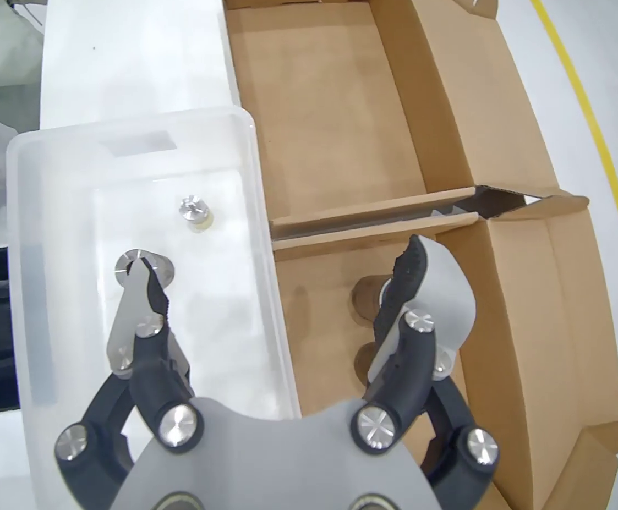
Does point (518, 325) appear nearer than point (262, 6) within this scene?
Yes

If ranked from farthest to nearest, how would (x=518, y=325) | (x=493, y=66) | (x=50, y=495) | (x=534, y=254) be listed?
1. (x=493, y=66)
2. (x=534, y=254)
3. (x=518, y=325)
4. (x=50, y=495)

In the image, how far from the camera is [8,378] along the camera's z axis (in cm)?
46.9

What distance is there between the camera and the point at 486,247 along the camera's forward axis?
26.8 cm

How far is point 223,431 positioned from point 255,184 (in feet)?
0.579

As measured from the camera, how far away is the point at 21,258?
17.6 centimetres

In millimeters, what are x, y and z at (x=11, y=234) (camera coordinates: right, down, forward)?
(-227, -15, 174)

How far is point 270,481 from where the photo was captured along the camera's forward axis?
0.168 ft

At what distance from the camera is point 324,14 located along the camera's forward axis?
33.4 cm

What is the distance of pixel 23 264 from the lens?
0.177 m

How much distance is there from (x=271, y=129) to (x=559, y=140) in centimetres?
158.9

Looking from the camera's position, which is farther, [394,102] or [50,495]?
[394,102]

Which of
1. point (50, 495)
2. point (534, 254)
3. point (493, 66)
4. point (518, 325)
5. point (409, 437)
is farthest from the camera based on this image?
point (493, 66)

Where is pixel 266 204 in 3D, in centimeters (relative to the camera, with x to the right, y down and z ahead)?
(-5.0, -5.8, 29.9)

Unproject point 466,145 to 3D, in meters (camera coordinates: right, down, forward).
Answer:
(0.162, -0.113, 0.272)

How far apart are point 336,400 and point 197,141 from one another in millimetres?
302

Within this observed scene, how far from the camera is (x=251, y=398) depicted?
27.6 cm

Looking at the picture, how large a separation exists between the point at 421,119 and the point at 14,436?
2.869ft

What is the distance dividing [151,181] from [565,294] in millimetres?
566

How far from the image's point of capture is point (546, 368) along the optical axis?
0.279 m

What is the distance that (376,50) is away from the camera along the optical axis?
0.341 meters

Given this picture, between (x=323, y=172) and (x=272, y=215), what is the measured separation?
0.269 ft
